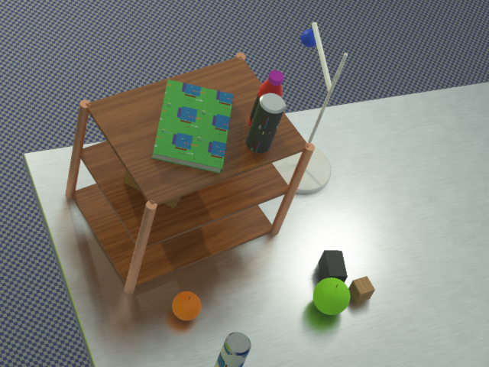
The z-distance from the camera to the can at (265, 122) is 2.2 m.
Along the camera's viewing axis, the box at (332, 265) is 2.5 m out.
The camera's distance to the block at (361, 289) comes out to 2.5 m.
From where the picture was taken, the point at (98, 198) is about 2.5 m away.
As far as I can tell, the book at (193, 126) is 2.3 m from the camera.
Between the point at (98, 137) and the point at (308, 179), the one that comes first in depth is the point at (308, 179).
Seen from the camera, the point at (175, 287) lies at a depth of 2.4 m.
